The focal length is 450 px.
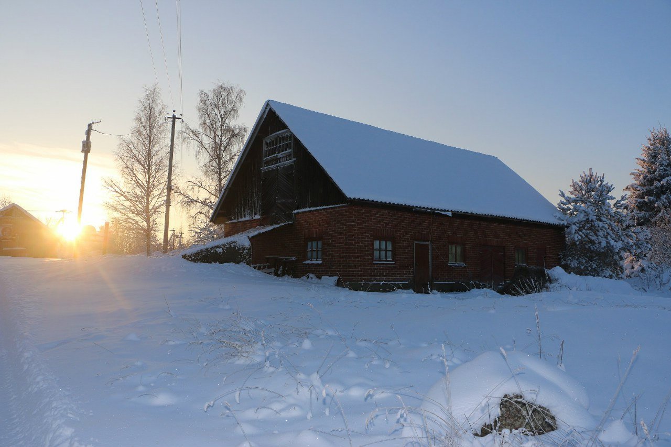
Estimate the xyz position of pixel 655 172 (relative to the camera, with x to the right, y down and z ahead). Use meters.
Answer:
(21.06, -3.35, 29.84)

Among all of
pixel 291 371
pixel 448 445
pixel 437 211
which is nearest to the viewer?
pixel 448 445

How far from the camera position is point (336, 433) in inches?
113

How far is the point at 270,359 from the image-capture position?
176 inches

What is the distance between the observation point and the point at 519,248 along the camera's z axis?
20047 millimetres

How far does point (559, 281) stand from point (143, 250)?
57.2 m

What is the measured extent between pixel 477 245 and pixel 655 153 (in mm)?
20331

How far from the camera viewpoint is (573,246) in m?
21.6

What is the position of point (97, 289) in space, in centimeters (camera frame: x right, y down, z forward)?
(-551, 152, 1049)

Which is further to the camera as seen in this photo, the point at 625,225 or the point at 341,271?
the point at 625,225

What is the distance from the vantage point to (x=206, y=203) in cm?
2795

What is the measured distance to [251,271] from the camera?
1659 cm

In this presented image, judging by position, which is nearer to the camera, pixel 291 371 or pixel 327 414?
pixel 327 414

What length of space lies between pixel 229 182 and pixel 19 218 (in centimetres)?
2053

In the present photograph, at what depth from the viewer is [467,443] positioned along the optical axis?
2.61 m

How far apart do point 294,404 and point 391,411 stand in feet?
2.45

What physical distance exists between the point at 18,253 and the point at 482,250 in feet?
99.2

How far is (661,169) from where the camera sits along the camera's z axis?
29.5 meters

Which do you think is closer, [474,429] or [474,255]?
[474,429]

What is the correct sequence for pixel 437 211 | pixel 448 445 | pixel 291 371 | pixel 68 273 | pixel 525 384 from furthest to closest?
pixel 437 211, pixel 68 273, pixel 291 371, pixel 525 384, pixel 448 445

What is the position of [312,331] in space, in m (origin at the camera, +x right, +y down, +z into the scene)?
(-0.29, 1.36, 5.68)

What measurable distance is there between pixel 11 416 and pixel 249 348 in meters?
2.01

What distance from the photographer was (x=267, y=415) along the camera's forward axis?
3250 millimetres
